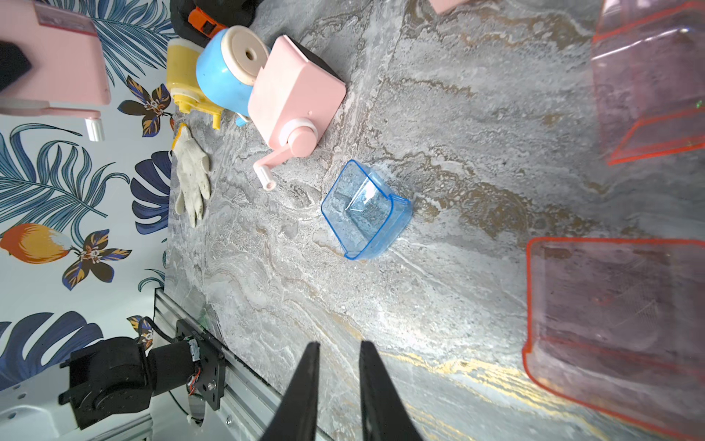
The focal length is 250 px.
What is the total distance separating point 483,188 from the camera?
0.495 ft

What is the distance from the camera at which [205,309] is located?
419mm

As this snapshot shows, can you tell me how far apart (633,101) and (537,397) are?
0.142 m

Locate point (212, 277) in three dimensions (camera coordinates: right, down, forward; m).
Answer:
(-0.215, 0.094, 0.408)

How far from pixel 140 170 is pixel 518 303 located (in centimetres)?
76.7

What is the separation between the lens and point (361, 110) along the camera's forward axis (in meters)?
0.217

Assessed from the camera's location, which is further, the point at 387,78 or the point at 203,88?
the point at 203,88

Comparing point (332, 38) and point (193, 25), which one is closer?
point (332, 38)

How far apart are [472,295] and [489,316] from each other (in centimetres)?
1.4

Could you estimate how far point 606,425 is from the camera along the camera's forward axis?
11.3 centimetres

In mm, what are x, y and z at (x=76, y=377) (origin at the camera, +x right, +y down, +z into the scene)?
(-319, 182, 296)

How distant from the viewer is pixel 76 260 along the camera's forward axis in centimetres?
51.8

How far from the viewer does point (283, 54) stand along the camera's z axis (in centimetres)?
20.3

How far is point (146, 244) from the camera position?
60.9 cm

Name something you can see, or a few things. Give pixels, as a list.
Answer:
- clear blue tray (366, 210)

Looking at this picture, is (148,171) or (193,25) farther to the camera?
(148,171)

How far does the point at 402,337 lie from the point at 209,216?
377 mm

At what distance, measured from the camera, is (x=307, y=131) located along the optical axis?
218 mm
